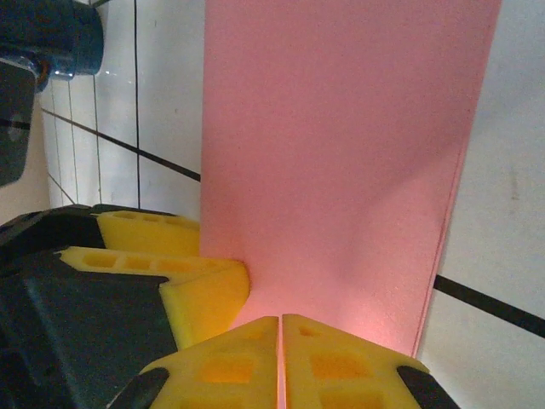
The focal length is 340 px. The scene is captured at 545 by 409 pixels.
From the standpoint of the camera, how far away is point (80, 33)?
24.3cm

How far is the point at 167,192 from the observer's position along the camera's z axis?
0.20m

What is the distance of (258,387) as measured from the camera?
0.06 m

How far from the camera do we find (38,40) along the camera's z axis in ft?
0.74

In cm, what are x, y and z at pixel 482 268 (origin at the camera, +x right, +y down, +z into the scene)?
(4.8, 1.4, 7.7)

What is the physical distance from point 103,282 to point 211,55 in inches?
4.10

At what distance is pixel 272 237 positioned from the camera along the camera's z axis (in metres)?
0.13

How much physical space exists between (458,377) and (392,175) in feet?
0.18

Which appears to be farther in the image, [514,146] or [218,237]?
[218,237]

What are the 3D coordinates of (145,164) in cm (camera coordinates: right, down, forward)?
(-8.4, -2.9, 22.3)

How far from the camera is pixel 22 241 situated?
0.407 ft

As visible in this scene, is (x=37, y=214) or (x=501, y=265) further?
(x=37, y=214)

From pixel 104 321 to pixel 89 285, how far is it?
1.3 centimetres

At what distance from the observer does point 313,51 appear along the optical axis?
0.345 feet

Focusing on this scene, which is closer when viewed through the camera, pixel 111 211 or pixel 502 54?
pixel 502 54

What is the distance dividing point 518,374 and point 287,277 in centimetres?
7.4

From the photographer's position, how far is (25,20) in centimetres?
21.9

